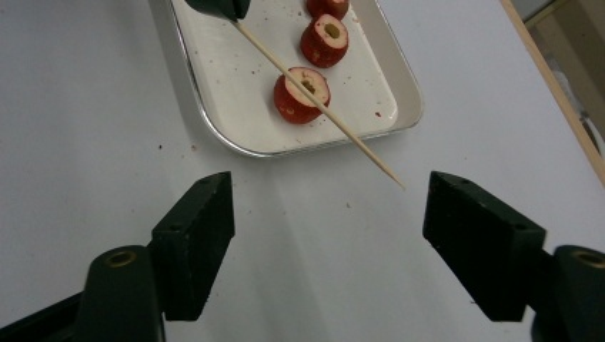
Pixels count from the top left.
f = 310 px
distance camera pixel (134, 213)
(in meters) 0.131 meters
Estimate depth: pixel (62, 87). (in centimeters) 13.5 centimeters
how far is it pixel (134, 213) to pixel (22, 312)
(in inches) 1.9 inches
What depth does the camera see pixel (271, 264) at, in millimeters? 148 millimeters
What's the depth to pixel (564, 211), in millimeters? 274 millimeters
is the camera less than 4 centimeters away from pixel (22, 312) no
